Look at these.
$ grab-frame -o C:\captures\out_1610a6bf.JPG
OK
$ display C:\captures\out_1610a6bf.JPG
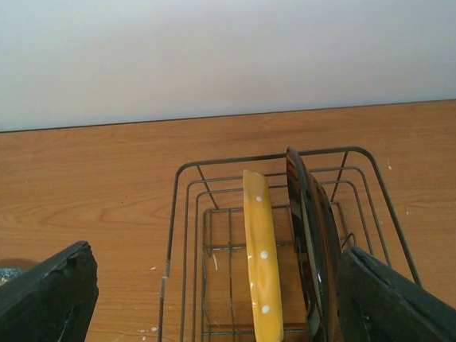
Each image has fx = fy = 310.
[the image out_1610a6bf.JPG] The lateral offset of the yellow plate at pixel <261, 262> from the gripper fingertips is 3.8 centimetres right.
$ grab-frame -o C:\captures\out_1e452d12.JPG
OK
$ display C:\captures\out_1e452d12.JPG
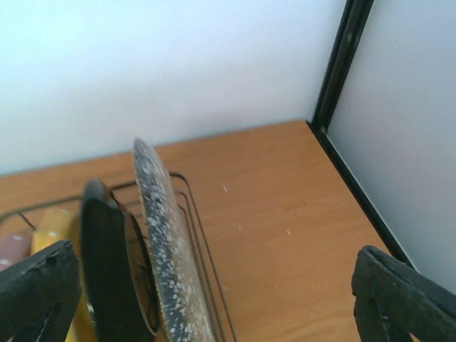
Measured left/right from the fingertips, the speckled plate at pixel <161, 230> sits 3.7 centimetres left.
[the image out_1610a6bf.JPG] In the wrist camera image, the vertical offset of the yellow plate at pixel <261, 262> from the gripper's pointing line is 13.4 centimetres down.
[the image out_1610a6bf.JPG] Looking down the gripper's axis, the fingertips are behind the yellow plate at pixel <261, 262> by 11.9 centimetres.
